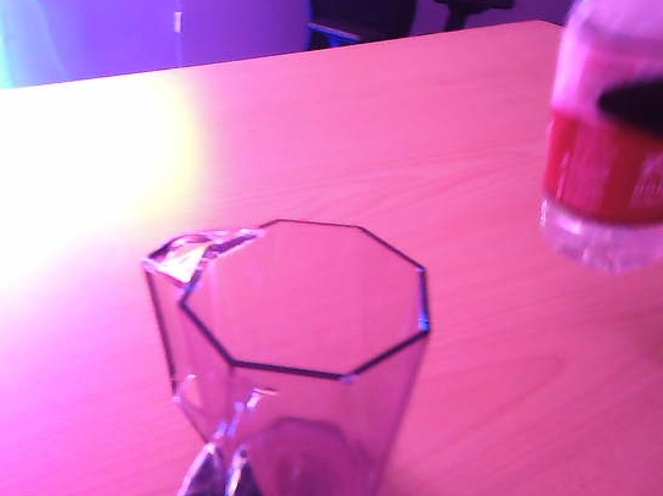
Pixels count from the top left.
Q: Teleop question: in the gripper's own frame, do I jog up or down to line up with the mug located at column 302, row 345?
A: down
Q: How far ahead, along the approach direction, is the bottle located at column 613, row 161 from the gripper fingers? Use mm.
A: 170 mm
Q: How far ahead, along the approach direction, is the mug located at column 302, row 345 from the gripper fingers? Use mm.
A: 123 mm
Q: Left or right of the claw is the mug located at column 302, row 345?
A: right
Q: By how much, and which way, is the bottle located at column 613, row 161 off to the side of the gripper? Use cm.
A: right by 15.4 cm
